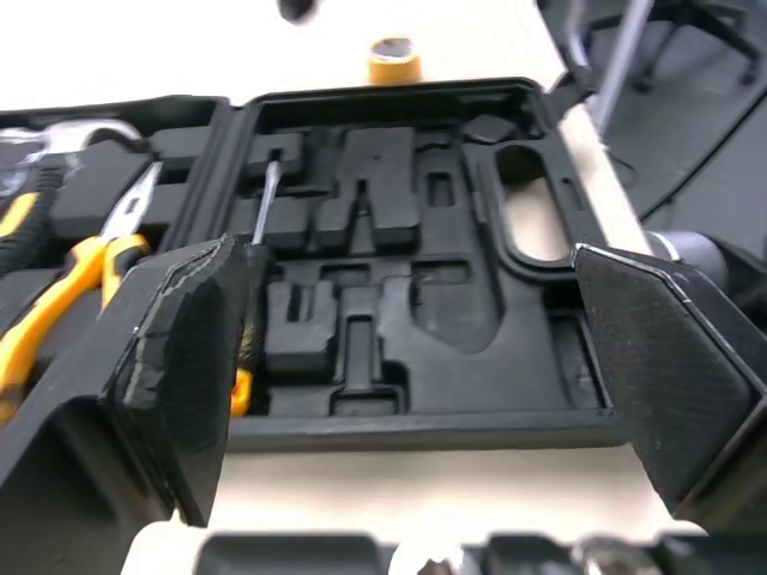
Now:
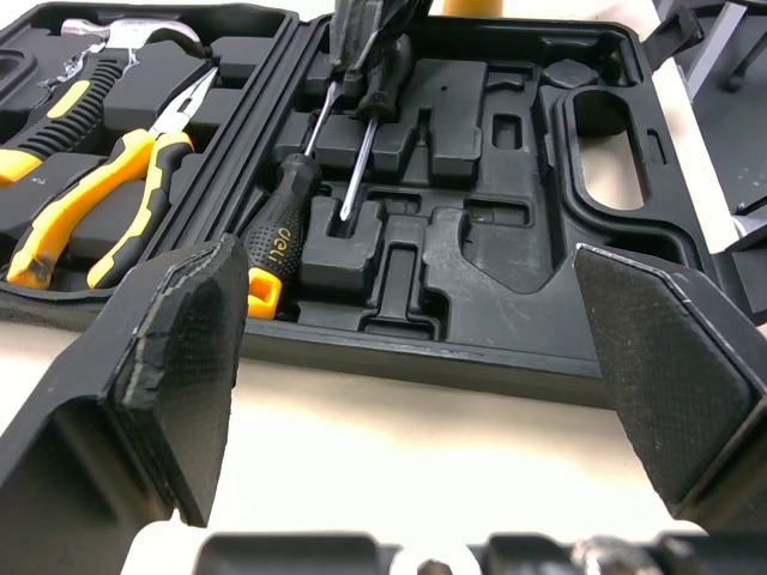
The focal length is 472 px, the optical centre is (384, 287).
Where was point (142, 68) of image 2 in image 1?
[85, 173]
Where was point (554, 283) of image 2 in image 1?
[499, 338]
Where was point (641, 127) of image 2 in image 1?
[556, 176]
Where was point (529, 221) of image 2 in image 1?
[471, 275]
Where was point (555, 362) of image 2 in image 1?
[508, 418]
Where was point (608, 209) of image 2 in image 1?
[537, 261]
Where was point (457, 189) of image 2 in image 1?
[402, 254]
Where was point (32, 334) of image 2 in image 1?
hidden
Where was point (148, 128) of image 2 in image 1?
[98, 235]
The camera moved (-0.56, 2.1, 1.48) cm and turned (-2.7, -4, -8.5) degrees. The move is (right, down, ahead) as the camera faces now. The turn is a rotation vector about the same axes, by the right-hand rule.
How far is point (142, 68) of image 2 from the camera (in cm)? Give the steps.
In image 1: (85, 173)
Lens distortion: small
With the camera's turn undone = (85, 173) rotated by (2.7, 4, 8.5) degrees = (146, 114)
Shift in y = 114 - 68 = 46 px
Pixels from centre = 114 - 287 = -173 px
Depth = (focal length * move down - pixels from centre * move ahead) / shift = (472 * 2.1 - (-173) * 1.48) / 46 = (991.2 - (-256.04)) / 46 = 1247.24 / 46 = 27.1 cm
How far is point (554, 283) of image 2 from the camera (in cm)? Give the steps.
In image 1: (499, 338)
Lens distortion: small
With the camera's turn undone = (499, 338) rotated by (2.7, 4, 8.5) degrees = (526, 336)
Shift in y = 336 - 283 = 53 px
Pixels from centre = 336 - 287 = 49 px
Depth = (focal length * move down - pixels from centre * move ahead) / shift = (472 * 2.1 - 49 * 1.48) / 53 = (991.2 - 72.52) / 53 = 918.68 / 53 = 17.3 cm
